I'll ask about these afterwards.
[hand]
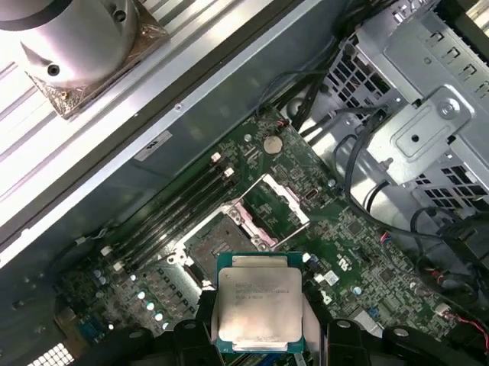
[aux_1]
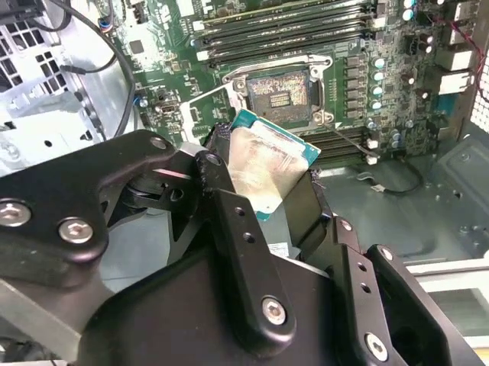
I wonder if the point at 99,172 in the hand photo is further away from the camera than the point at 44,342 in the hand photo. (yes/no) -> No
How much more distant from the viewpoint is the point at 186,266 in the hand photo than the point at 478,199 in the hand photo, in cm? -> 6.3 centimetres, approximately.
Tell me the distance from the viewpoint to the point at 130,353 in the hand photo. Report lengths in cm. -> Close to 9.6 centimetres.
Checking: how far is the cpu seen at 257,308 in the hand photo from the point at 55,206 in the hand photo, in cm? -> Roughly 12.9 centimetres in a straight line.
